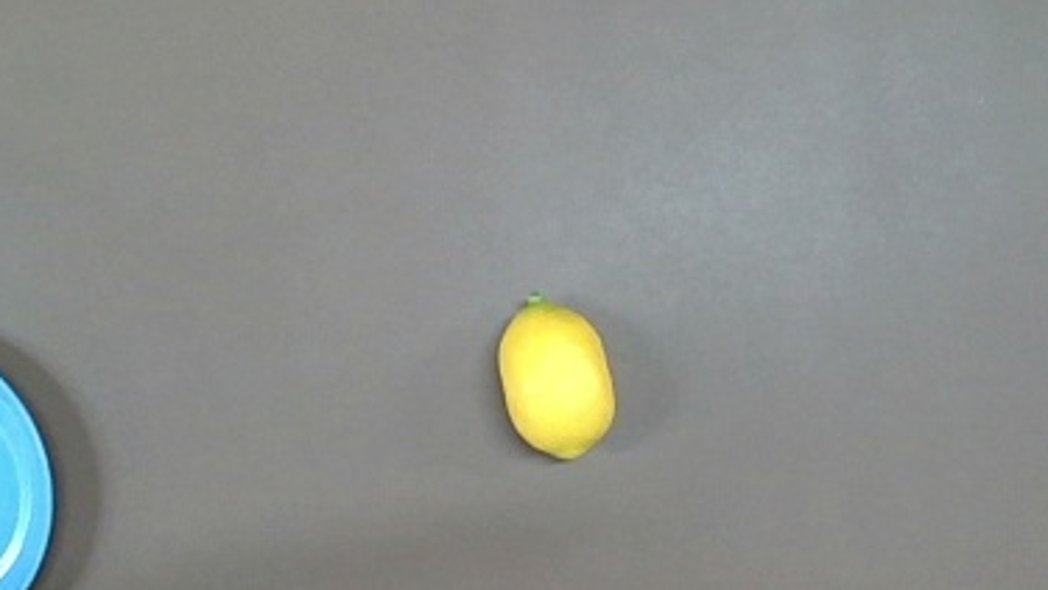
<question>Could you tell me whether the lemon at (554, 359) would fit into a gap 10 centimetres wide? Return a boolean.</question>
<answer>true</answer>
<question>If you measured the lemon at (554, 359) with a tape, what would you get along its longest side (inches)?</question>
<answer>3.6 inches</answer>
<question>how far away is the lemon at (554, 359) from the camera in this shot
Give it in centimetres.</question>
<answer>57.9 centimetres</answer>
